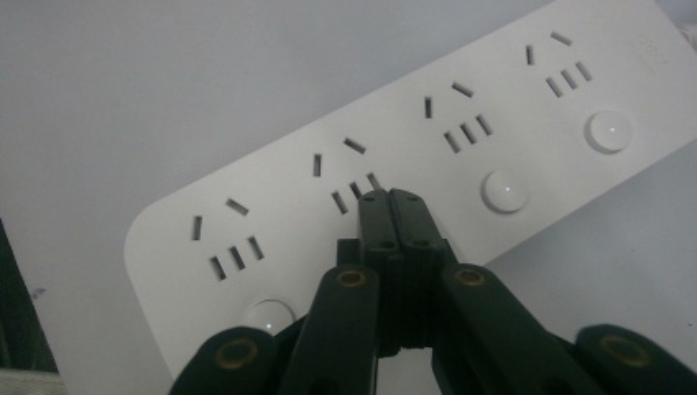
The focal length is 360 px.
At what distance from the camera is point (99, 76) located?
0.154 meters

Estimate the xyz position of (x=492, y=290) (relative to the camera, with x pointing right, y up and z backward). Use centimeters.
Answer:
(2.7, -1.7, -6.6)

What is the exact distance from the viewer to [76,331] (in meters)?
0.132

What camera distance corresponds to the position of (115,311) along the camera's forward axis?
13.4 cm

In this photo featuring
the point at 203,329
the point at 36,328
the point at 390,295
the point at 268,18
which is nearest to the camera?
the point at 390,295

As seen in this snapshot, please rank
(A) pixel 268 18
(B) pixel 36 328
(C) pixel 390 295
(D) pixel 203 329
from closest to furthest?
(C) pixel 390 295 < (D) pixel 203 329 < (B) pixel 36 328 < (A) pixel 268 18

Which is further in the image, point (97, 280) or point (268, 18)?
point (268, 18)

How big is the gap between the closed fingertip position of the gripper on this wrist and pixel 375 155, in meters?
0.020

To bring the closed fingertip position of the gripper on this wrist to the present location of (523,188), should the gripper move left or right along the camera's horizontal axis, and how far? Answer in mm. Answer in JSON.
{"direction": "right", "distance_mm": 47}

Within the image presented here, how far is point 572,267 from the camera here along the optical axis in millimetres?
142

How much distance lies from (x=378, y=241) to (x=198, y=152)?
103 millimetres

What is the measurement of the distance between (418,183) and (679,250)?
120 mm

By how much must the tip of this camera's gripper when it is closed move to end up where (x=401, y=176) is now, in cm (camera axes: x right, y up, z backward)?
(0.8, 1.3, -0.2)

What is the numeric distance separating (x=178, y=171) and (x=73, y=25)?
0.086 metres

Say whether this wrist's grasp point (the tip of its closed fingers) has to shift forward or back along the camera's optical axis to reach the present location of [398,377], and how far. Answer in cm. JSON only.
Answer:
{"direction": "forward", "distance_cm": 1.9}

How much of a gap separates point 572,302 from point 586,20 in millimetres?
105

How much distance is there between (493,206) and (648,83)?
0.073m

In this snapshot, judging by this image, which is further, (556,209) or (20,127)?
(20,127)

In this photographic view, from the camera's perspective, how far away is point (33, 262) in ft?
0.449

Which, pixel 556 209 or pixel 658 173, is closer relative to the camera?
pixel 556 209

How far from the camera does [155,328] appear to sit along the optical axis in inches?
4.10

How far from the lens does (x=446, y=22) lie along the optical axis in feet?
0.534

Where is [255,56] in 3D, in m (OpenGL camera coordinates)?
(-0.041, 0.062, -0.157)

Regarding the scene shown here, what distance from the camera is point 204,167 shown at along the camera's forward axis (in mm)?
146

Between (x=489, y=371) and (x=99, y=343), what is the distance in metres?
0.141

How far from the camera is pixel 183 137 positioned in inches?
5.85

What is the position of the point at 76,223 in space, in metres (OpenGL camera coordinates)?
(-0.108, -0.010, -0.140)
